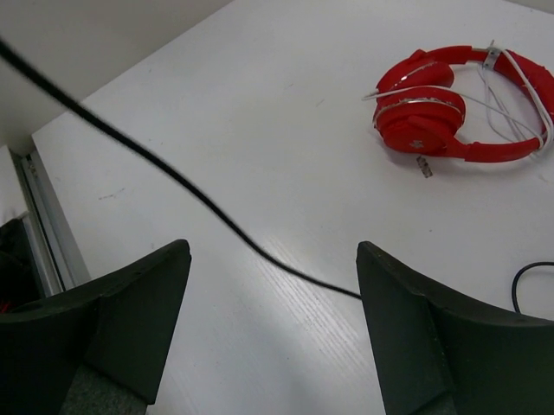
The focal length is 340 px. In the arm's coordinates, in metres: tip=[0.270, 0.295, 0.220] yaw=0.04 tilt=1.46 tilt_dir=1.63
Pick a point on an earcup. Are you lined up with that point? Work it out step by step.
Earcup: pixel (418, 120)
Spot straight below the gripper: (330, 344)
Gap right in the picture ≈ 0.111 m
Gap up in the picture ≈ 0.192 m
Picture right, in the arm's axes = (cos(yaw), sin(yaw)) = (cos(0.04), sin(0.04)) = (0.999, 0.040)
Picture up, in the arm's axes = (-sin(yaw), cos(yaw)) = (-0.040, 0.999)
Move = gap right * picture right + gap up * picture up = 0.111 * (0.999, 0.040) + 0.192 * (-0.040, 0.999) = (0.103, 0.196) m
Goal = tip + move = (0.270, 0.295) + (0.103, 0.196) = (0.373, 0.491) m
Distance to move = sqrt(0.103^2 + 0.196^2) = 0.221 m
Lined up (within 0.02 m)? 0.221 >= 0.02, so no
